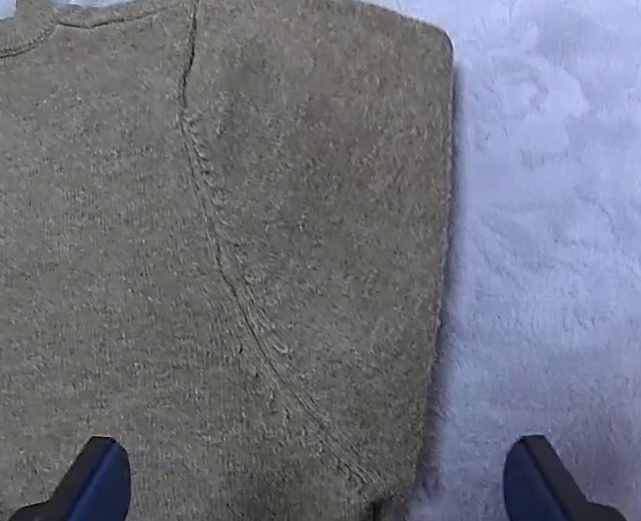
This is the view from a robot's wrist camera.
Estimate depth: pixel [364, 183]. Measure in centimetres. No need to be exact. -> The distance from the camera to pixel [364, 183] is 21 centimetres.
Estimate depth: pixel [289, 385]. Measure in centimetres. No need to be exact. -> The distance from the camera to pixel [289, 385] is 20 centimetres.
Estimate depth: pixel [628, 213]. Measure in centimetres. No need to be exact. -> The distance from the camera to pixel [628, 213] is 20 centimetres.
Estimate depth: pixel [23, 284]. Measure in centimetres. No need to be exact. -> The distance from the camera to pixel [23, 284] is 23 centimetres.
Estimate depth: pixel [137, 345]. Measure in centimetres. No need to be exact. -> The distance from the camera to pixel [137, 345] is 21 centimetres.
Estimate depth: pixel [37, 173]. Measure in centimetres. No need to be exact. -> The distance from the camera to pixel [37, 173] is 23 centimetres.
